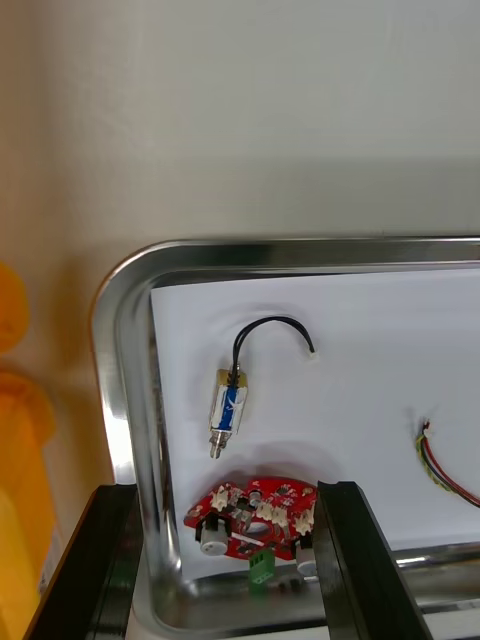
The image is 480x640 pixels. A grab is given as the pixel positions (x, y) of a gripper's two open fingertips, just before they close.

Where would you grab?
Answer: [[190, 394], [260, 402]]

